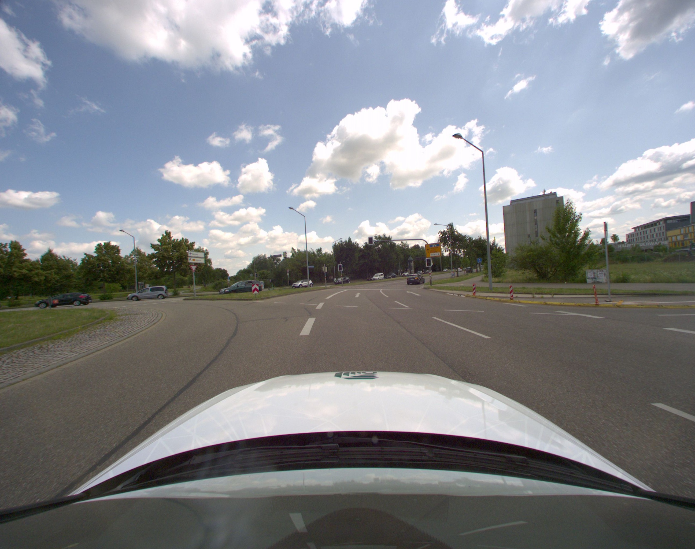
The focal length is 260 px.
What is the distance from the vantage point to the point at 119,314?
1321 cm

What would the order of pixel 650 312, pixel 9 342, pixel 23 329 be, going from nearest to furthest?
pixel 9 342 → pixel 650 312 → pixel 23 329

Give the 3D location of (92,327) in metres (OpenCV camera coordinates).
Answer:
(-9.18, 1.91, 9.18)

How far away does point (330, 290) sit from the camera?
92.6 ft

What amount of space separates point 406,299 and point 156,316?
41.1ft

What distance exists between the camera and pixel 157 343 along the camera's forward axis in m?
6.59

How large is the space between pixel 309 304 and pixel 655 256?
92040 mm

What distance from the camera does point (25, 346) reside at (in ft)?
21.5

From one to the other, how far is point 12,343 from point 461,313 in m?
12.6

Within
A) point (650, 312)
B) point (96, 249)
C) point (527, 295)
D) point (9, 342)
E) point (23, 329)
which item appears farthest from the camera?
point (96, 249)

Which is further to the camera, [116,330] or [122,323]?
[122,323]

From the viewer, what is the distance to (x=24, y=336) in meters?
7.18

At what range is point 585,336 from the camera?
546cm

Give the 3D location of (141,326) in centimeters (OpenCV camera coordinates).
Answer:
(-750, 189, 927)

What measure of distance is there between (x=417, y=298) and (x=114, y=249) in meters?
49.9

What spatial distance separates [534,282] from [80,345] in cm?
2694

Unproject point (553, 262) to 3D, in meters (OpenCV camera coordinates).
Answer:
(16.74, -0.83, 21.63)

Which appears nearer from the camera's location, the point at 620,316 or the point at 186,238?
the point at 620,316

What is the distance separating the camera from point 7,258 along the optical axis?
3601 centimetres

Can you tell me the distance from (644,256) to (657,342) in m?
90.1

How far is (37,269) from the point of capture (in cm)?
3885

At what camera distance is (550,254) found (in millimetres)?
22059
